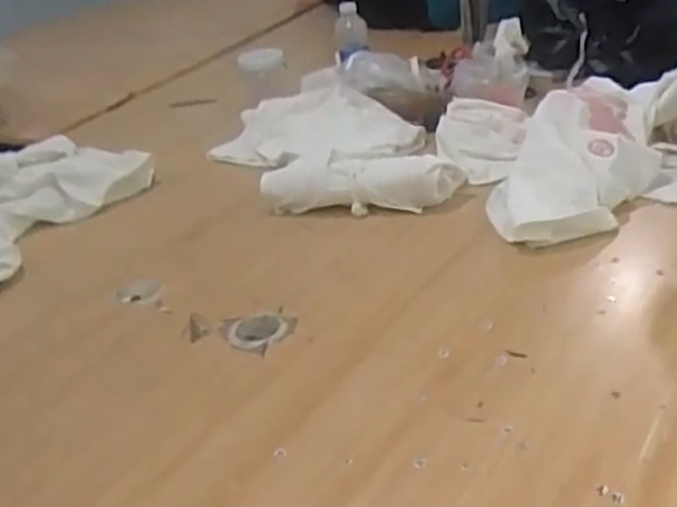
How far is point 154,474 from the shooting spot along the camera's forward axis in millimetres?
711

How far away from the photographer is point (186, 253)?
41.17 inches

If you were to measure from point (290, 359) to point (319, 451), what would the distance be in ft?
0.493

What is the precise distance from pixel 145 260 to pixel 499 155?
520 mm

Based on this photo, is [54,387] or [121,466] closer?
[121,466]

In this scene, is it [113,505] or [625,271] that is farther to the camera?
[625,271]

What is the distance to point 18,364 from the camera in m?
0.901

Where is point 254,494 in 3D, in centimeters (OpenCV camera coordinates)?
(-7.1, 21.0, 65.1)

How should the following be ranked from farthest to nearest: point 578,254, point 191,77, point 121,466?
point 191,77, point 578,254, point 121,466

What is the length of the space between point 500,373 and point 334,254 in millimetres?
334

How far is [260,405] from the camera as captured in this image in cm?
76.0

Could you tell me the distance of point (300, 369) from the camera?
0.799 metres

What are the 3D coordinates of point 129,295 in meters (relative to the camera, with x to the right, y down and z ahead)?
(-0.251, 0.054, 0.960)

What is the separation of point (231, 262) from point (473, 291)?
1.065 ft

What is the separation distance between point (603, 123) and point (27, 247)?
821 mm

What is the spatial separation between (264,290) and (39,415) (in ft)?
0.907

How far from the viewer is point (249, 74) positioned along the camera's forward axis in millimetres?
1533

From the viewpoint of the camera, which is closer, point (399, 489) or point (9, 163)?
point (399, 489)

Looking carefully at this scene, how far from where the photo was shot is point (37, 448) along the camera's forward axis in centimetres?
78.5

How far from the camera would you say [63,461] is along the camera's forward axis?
0.765 meters

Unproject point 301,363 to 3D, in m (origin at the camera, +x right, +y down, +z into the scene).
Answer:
(-0.037, 0.119, 0.806)

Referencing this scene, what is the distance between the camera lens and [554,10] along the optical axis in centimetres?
152.3

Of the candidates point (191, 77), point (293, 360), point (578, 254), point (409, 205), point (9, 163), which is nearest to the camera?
point (293, 360)
